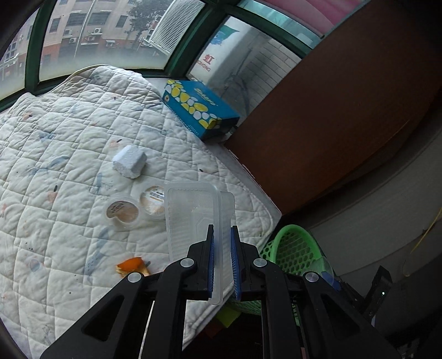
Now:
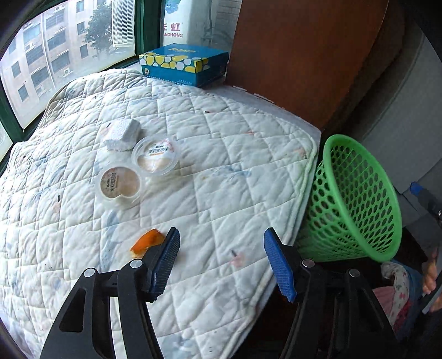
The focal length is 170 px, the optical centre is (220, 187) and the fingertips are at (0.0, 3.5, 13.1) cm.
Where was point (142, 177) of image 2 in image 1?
[140, 214]
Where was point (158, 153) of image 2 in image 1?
[157, 199]
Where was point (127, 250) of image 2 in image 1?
[111, 264]
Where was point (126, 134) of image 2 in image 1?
[135, 165]
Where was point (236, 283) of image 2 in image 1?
[186, 310]
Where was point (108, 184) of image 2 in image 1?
[112, 208]
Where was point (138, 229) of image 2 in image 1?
[124, 251]
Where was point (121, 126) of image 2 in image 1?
[132, 155]
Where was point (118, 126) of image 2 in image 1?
[129, 152]
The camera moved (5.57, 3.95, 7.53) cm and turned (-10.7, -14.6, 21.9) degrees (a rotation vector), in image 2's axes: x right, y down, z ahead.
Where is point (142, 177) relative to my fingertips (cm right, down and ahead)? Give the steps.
Match in image 1: (140, 214)
Lens distortion: small
With the camera's turn undone = (140, 214) rotated by (10.7, 14.6, -21.9) degrees = (197, 199)
Parallax in x = 197 - 142 = 55 px
Pixels from centre = 197 - 220 = -23 px
Depth = (focal length * move right - pixels from centre * move ahead) / parallax = (170 * 5.57 - (-23) * 7.53) / 55 = (946.9 - (-173.19)) / 55 = 1120.09 / 55 = 20.4 cm
Right of the camera: about -10.1 cm
Down from the camera: about -1.3 cm
From the fingertips = (right, down, depth) - fingertips = (-10.1, -1.3, 20.4) - (0.0, 3.5, 13.1) = (-10.1, -4.8, 7.3) cm
Is that point where the fingertips would close? no
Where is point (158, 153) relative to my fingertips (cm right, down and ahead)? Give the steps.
Match in image 1: (157, 199)
Lens distortion: small
With the camera's turn undone = (157, 199) rotated by (10.7, 14.6, -21.9) degrees = (205, 181)
Parallax in x = 205 - 158 = 47 px
Pixels from centre = 205 - 220 = -15 px
Depth = (focal length * move right - pixels from centre * move ahead) / parallax = (170 * 5.57 - (-15) * 7.53) / 47 = (946.9 - (-112.95)) / 47 = 1059.85 / 47 = 22.5 cm
Right of the camera: about -8.8 cm
Down from the camera: about -4.8 cm
From the fingertips = (right, down, depth) - fingertips = (-8.8, -4.8, 22.5) - (0.0, 3.5, 13.1) = (-8.8, -8.3, 9.4) cm
Is that point where the fingertips would close? no
